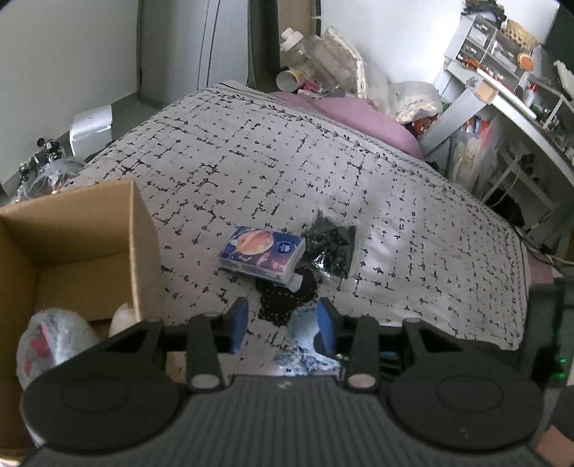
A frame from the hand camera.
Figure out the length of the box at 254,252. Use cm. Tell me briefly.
The estimated length of the box at 254,252 is 7.1 centimeters.
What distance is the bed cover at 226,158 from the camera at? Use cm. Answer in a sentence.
Seen from the camera, the bed cover at 226,158 lies at a depth of 35.4 centimeters.
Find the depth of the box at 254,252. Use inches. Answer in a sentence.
The z-distance from the camera to the box at 254,252 is 9.7 inches.
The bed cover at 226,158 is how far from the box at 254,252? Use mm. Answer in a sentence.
A straight line from the box at 254,252 to the bed cover at 226,158 would be 173 millimeters long.
